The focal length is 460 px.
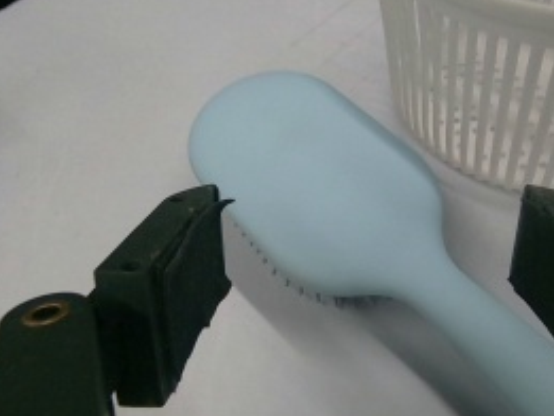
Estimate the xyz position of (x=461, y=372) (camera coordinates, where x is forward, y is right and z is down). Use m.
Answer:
(0.155, 0.065, 0.058)

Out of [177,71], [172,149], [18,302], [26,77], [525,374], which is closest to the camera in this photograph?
[525,374]

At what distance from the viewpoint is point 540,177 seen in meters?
0.168

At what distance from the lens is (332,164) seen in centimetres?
17.0

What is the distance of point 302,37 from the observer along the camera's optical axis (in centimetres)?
28.9

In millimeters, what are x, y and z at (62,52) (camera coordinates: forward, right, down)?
(352, -153, -113)

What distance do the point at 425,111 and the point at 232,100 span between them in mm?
83

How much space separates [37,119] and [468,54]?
0.274m

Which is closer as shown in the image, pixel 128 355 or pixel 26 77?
pixel 128 355

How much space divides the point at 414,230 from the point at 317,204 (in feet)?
0.115

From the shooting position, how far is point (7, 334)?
6.7 cm

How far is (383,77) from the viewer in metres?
0.249

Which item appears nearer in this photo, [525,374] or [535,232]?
[535,232]

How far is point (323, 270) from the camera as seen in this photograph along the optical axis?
155mm

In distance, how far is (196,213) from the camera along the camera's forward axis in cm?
9.0

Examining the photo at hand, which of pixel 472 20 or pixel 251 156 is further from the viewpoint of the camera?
pixel 251 156

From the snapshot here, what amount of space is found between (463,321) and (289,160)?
0.277ft

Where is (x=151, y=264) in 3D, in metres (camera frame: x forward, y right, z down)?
(0.072, -0.019, 0.008)

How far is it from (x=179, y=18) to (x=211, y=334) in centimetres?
24.2

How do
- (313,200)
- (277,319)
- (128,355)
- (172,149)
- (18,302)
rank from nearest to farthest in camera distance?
(128,355) < (313,200) < (277,319) < (18,302) < (172,149)

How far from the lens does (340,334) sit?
0.176m

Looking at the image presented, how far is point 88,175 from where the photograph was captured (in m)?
0.268

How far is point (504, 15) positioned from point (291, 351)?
135 millimetres
